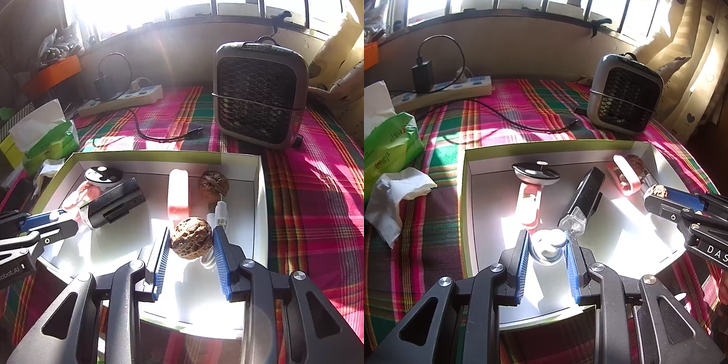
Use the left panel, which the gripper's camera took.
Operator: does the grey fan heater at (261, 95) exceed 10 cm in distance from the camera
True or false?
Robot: True.
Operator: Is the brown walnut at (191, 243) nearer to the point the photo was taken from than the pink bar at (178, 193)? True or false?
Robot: True.
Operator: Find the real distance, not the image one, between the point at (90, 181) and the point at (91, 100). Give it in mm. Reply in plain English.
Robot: The point at (90, 181) and the point at (91, 100) are 412 mm apart.
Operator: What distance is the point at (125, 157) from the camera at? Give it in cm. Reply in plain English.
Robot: From where the picture was taken, the point at (125, 157) is about 19.3 cm away.
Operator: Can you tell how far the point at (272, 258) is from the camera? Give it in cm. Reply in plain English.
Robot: Looking through the camera, the point at (272, 258) is about 11.8 cm away.
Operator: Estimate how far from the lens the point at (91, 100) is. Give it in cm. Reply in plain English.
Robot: The point at (91, 100) sits 44.7 cm from the camera.
